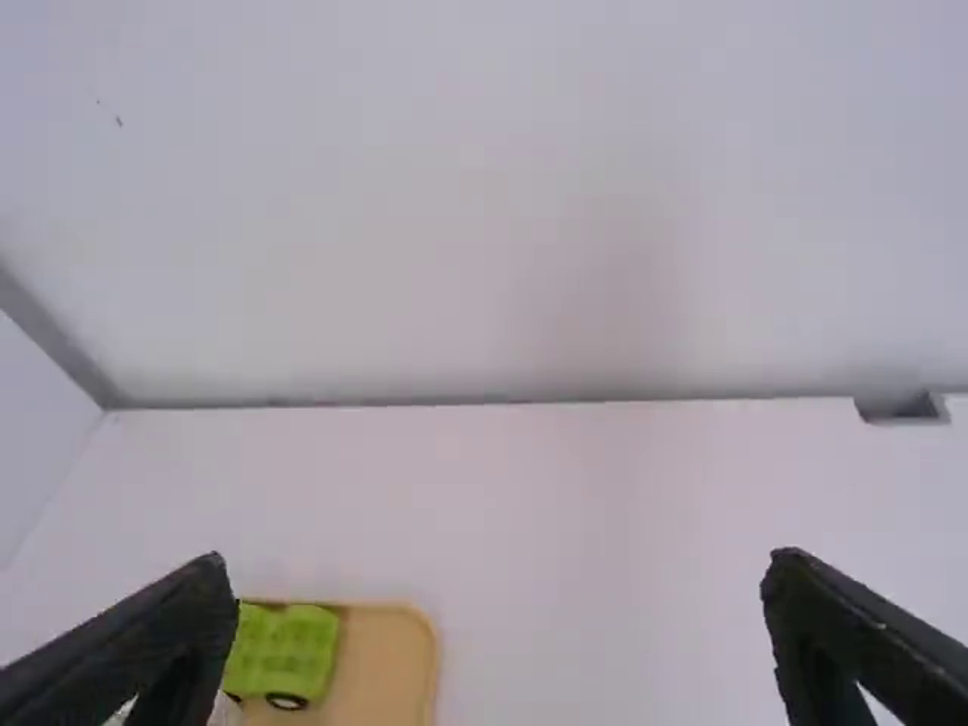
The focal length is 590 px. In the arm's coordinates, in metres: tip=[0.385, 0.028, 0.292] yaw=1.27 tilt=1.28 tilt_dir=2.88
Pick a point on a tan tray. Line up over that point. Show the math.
Tan tray: at (384, 673)
Going straight down, the gripper lands: below the picture
Gap right in the picture: about -0.122 m
Gap up in the picture: about 0.103 m
Picture right, in the arm's axes = (cos(yaw), sin(yaw)) = (cos(1.27), sin(1.27)) = (0.296, 0.955)
Picture up, in the arm's axes = (-sin(yaw), cos(yaw)) = (-0.955, 0.296)
Move = gap right * picture right + gap up * picture up = -0.122 * (0.296, 0.955) + 0.103 * (-0.955, 0.296) = (-0.134, -0.086) m
Target = tip + move = (0.385, 0.028) + (-0.134, -0.086) = (0.251, -0.058) m
Length of the move = sqrt((-0.134)^2 + (-0.086)^2) = 0.159 m
Lined up before moving (within 0.02 m)? 0.159 >= 0.02, so no
